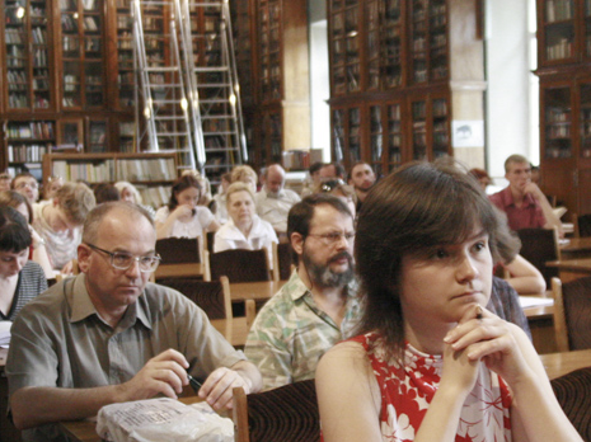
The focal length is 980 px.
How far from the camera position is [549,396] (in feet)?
5.18

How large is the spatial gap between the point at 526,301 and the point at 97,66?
13.3m

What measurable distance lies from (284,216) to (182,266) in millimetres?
3350

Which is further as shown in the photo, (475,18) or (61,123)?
(61,123)

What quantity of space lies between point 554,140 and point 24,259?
7579 millimetres

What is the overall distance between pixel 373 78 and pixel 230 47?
14.0 feet

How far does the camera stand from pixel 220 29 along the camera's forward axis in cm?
1719

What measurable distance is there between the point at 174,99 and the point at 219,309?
1286cm

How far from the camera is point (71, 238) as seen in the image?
21.7 ft

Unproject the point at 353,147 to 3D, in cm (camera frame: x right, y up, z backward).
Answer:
(82, 103, -1382)

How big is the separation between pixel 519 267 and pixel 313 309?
7.38ft

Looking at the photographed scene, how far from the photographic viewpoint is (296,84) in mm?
15581

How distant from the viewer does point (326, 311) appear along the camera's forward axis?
111 inches

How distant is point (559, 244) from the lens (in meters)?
6.61

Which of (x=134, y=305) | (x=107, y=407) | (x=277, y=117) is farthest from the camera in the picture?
(x=277, y=117)

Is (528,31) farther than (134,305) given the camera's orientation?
Yes

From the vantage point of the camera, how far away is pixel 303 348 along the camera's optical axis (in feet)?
9.00

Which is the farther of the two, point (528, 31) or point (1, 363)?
point (528, 31)

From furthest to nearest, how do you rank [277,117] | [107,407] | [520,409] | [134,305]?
[277,117] > [134,305] > [107,407] > [520,409]

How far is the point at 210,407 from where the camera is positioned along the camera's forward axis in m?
2.41

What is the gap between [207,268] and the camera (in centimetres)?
572

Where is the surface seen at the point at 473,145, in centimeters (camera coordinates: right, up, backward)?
(217, 93, -1205)

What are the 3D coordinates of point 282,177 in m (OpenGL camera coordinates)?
(-0.12, 0.43, -9.58)
